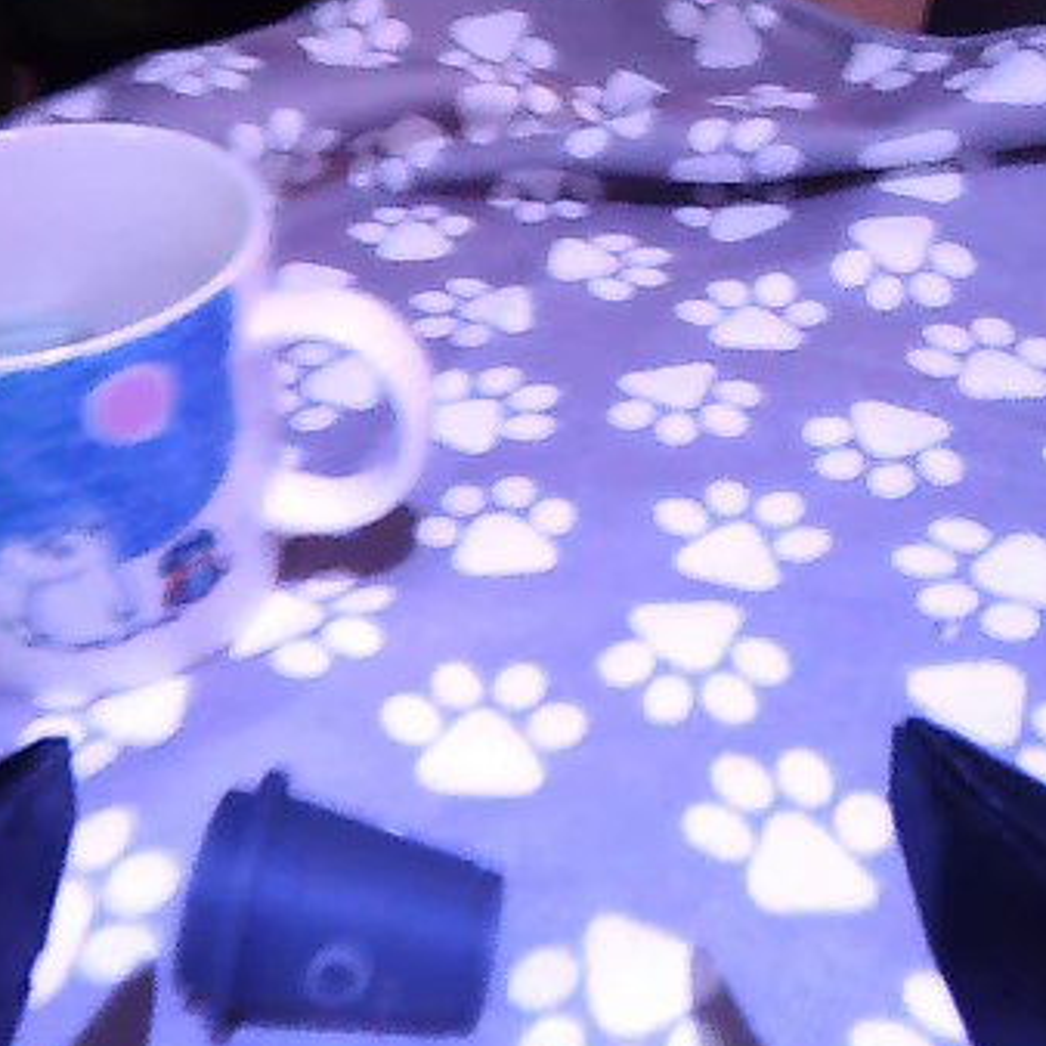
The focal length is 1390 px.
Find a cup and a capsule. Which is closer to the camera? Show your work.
Cup: pixel (88, 403), depth ≈ 21.7 cm
Capsule: pixel (338, 911), depth ≈ 19.2 cm
Comparison: 19.2 < 21.7
Answer: capsule
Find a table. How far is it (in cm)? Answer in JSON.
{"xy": [1025, 481], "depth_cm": 29.2}
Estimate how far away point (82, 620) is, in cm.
24.6
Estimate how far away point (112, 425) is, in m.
0.221
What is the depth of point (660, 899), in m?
0.219
